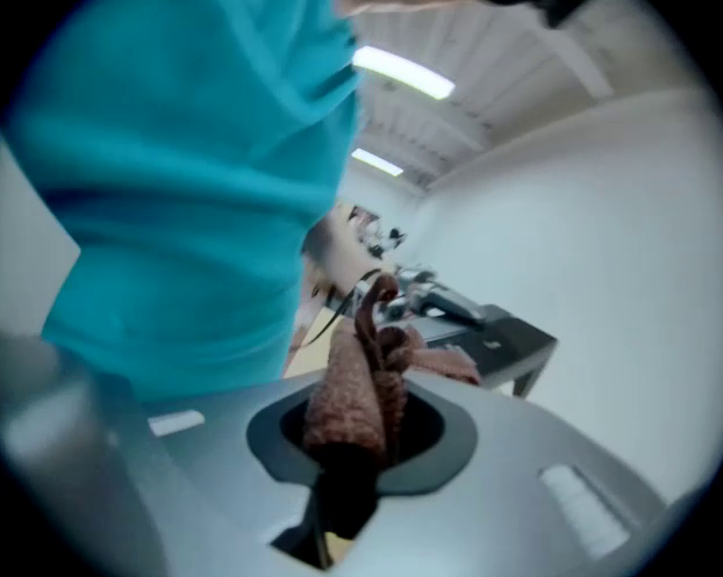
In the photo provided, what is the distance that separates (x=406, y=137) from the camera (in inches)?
111.15

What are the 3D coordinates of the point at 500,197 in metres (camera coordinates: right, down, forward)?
(1.312, -0.857, 1.276)

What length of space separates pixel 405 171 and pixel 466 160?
2.683 m

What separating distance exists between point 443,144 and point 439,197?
1024 mm

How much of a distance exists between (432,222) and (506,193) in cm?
178.0

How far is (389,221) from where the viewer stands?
4819mm

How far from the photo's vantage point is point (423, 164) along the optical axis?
3117 millimetres

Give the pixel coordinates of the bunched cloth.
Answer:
[356,392]

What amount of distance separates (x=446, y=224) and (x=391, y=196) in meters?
2.869

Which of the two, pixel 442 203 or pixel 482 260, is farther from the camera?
pixel 442 203

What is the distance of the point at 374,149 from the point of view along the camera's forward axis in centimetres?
403.5

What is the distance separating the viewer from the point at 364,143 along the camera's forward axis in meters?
3.955

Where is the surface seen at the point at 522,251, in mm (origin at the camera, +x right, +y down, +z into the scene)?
(1073, -245, 903)

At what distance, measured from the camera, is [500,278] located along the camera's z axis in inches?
41.49

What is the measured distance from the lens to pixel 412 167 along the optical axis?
13.686 ft

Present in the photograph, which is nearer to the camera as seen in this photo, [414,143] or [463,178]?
[463,178]

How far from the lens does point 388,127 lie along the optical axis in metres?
2.708

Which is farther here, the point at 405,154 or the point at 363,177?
the point at 363,177
